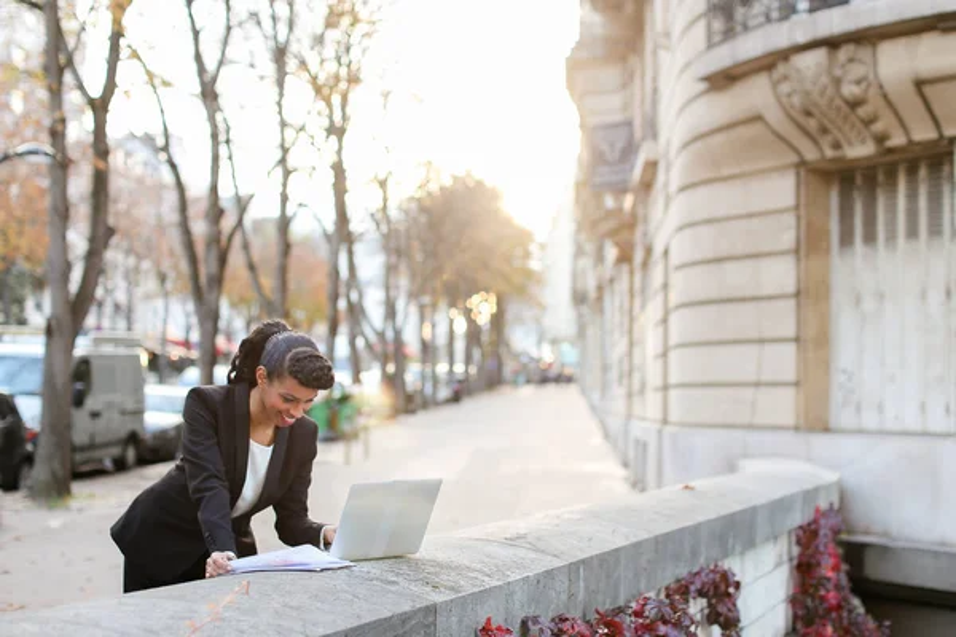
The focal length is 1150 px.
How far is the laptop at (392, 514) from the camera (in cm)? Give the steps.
Edge pixels: (330, 553), (441, 479)
Real span ~ 46.1 cm
Apparent span = sqrt((441 - 330)**2 + (553 - 479)**2) = 133 px
Distance = focal length * real span / apparent span = 1150 * 46.1 / 133 = 398.6 cm
